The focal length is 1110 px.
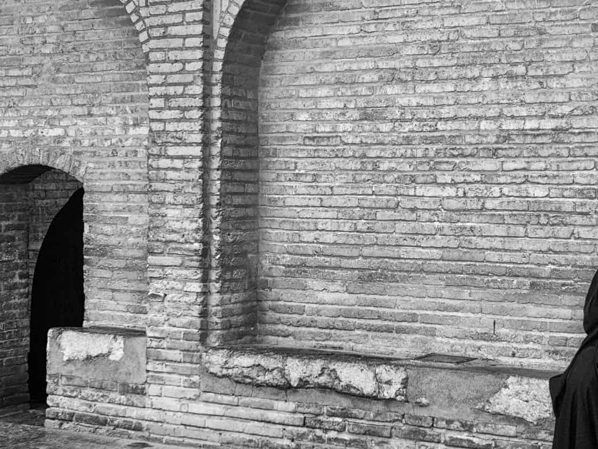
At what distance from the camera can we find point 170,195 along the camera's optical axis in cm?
707

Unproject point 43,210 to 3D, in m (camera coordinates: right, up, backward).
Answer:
(-1.98, 0.11, -8.70)

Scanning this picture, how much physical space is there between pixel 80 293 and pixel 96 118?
210 cm

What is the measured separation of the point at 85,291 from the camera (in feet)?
26.0

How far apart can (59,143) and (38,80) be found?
49cm

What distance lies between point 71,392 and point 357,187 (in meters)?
2.49

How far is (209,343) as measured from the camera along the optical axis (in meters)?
7.06

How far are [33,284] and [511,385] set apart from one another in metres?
4.24

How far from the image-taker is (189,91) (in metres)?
6.95

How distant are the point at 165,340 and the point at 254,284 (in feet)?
2.21

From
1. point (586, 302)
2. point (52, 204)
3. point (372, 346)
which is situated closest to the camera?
point (586, 302)

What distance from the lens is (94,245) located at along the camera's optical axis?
7.81m

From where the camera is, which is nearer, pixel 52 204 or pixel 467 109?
pixel 467 109

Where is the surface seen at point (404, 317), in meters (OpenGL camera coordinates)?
(0.64, -0.57, -6.74)

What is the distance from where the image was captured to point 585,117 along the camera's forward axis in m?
6.10

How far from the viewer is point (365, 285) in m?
6.86

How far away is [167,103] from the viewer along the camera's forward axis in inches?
277

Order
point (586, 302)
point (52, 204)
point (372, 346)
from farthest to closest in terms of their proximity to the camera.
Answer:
point (52, 204) → point (372, 346) → point (586, 302)

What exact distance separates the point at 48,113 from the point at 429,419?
140 inches

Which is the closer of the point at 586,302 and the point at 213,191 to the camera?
the point at 586,302

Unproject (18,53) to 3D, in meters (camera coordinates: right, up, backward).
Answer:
(-2.02, 1.23, -8.07)

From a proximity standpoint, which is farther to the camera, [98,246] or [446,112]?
[98,246]

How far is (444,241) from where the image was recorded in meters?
6.57
